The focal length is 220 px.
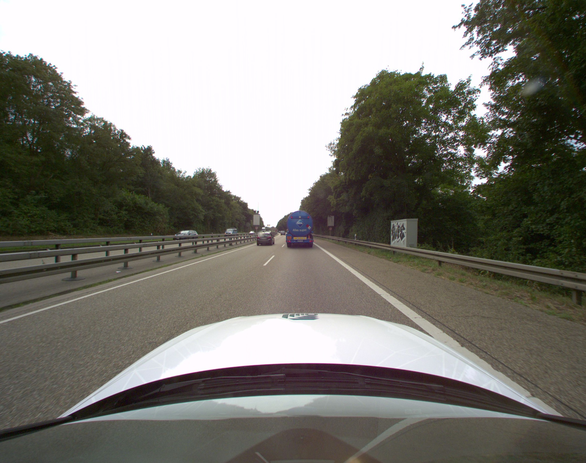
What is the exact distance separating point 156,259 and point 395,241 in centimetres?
1349

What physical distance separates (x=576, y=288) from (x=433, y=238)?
49.0 feet

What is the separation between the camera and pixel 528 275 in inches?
191

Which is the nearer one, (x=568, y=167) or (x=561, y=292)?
(x=561, y=292)

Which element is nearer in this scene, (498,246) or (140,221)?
(498,246)

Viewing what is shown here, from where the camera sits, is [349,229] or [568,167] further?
[349,229]

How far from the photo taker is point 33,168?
71.9ft

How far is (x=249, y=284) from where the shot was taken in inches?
250

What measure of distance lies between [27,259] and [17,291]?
2.58 feet

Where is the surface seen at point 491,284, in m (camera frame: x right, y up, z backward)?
(5.02, -1.38, -5.66)

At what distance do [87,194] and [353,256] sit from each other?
99.2 ft

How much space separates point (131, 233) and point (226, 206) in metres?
39.7

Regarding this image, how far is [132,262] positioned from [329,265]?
901 cm

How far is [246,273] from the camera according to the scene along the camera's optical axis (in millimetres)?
7991

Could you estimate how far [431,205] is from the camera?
58.3ft

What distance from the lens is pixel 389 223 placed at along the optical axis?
16.6 metres

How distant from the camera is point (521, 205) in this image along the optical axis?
931cm

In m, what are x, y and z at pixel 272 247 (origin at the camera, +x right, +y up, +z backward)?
(-2.34, -1.65, -20.98)

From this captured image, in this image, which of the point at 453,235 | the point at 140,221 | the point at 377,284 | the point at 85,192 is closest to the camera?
the point at 377,284

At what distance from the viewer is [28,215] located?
67.5ft

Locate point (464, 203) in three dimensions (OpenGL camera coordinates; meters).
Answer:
(12.71, 2.04, -16.67)

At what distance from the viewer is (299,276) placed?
7.40 m

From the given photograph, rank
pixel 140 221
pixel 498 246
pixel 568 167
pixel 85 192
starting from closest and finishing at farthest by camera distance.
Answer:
pixel 568 167, pixel 498 246, pixel 85 192, pixel 140 221
